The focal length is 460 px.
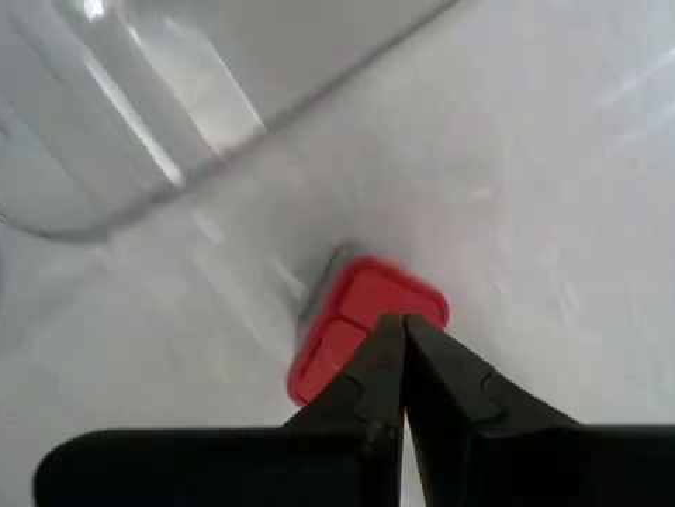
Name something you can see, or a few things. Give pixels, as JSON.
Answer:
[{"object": "red lid", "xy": [362, 331]}]

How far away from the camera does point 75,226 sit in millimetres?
244

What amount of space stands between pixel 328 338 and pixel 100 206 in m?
0.151

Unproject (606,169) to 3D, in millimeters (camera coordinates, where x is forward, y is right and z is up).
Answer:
(260, 159, 49)

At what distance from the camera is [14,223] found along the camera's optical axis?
0.794 feet

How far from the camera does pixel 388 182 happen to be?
9.96 inches

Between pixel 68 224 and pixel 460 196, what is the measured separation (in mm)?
211

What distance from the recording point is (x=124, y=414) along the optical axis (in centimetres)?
25.8

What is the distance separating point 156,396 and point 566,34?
305 mm

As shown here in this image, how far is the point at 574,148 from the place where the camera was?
0.845ft

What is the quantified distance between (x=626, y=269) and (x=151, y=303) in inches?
10.92

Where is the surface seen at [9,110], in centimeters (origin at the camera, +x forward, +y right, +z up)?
(23.6, -16.5, 7.2)

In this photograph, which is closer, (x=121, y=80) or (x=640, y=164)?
(x=121, y=80)

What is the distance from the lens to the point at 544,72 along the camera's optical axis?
251mm

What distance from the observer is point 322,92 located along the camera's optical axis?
9.64 inches

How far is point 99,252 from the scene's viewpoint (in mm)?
247
